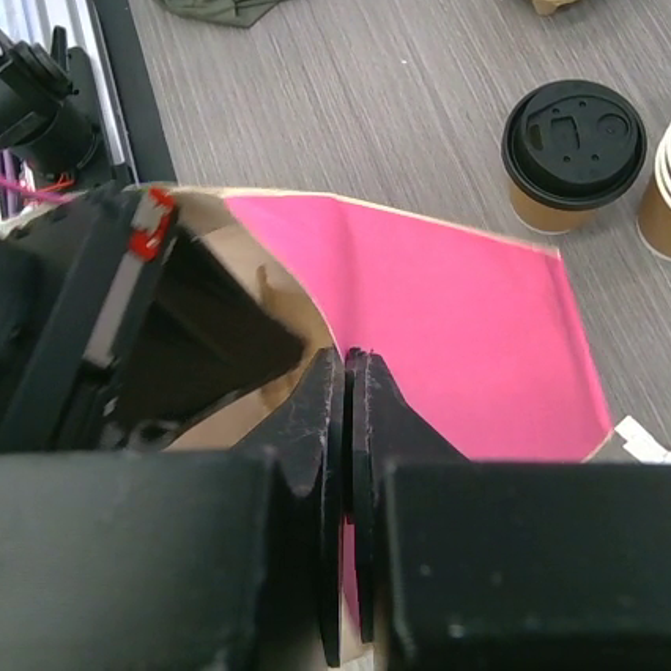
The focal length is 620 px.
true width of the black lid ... 8.7 cm
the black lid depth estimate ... 38.2 cm
